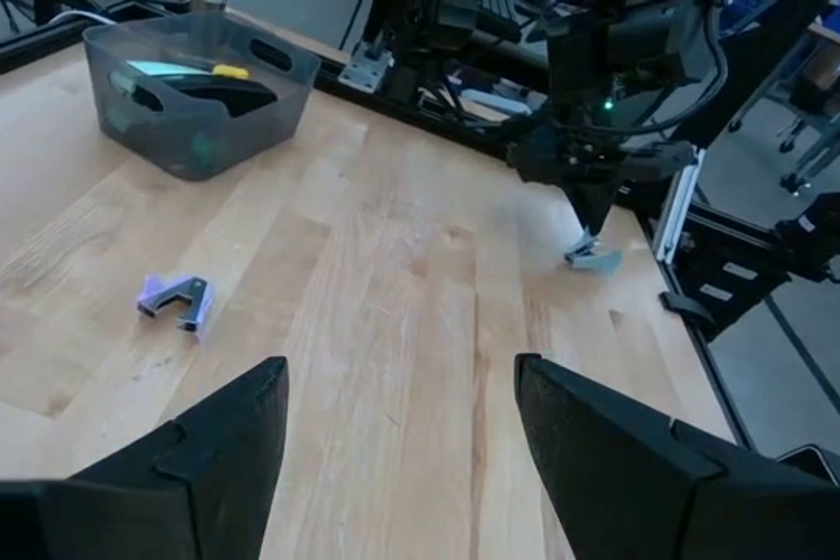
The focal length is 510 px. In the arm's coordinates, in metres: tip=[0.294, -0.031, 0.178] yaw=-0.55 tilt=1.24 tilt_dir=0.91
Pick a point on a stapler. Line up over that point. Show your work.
Stapler: at (189, 290)
Where the gripper would land: below the image
Error right in the image ≈ -0.074 m
Error up in the image ≈ 0.182 m
Image right, in the arm's axes = (cos(yaw), sin(yaw)) = (cos(-0.55), sin(-0.55)) = (0.853, -0.523)
Image up, in the arm's axes = (-sin(yaw), cos(yaw)) = (0.523, 0.853)
Move = error right × image right + error up × image up = -0.074 × (0.853, -0.523) + 0.182 × (0.523, 0.853) = (0.032, 0.194) m
New position = tip + move = (0.294, -0.031) + (0.032, 0.194) = (0.326, 0.163) m
Length of the move = √(0.032² + 0.194²) = 0.197 m
Lined up already (within 0.02 m)? 0.197 ≥ 0.02, so no
